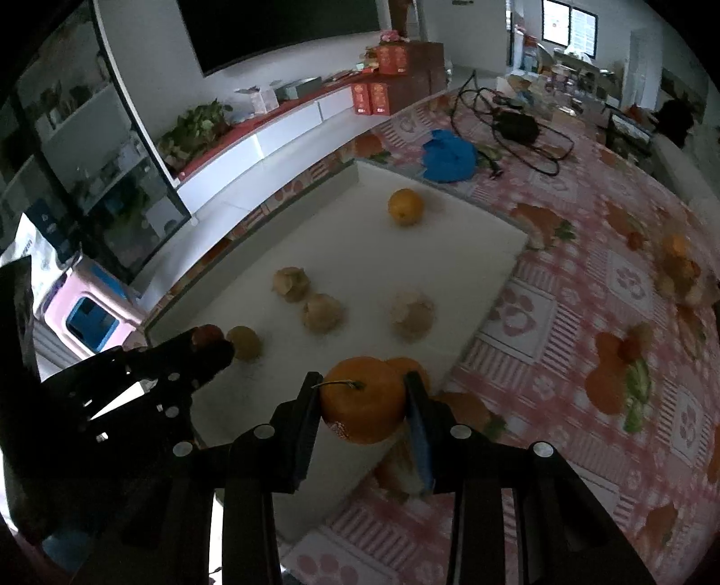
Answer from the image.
Approaching the orange at (362, 405) to sweep it apart from the small brownish fruit at (244, 342): come at it from the left or right, in camera terms?
left
If I tell someone to run a cable straight from the camera to one object, which needs more cable, the small brownish fruit at (244, 342) or the orange at (362, 405)?
the small brownish fruit
If the small brownish fruit at (244, 342) were pushed directly away from the orange at (362, 405), would it move to the left or right in the image?
left
